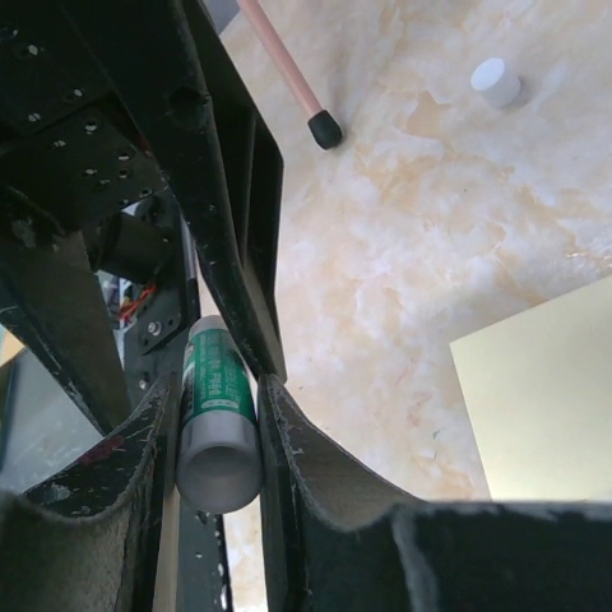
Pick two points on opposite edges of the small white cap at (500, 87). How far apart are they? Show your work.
True size ≈ 2.7 cm
Edges: (479, 66), (513, 99)
Size in pixels = √((513 - 479)² + (99 - 66)²) = 47 px
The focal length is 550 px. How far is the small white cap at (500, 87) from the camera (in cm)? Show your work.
Depth = focal length × true size / size in pixels = 550 × 2.7 / 47 = 31.6 cm
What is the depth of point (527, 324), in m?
0.27
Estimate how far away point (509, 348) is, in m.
0.27
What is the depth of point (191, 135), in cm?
12.3
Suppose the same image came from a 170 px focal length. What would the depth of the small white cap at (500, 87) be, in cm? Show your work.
Depth = focal length × true size / size in pixels = 170 × 2.7 / 47 = 9.8 cm
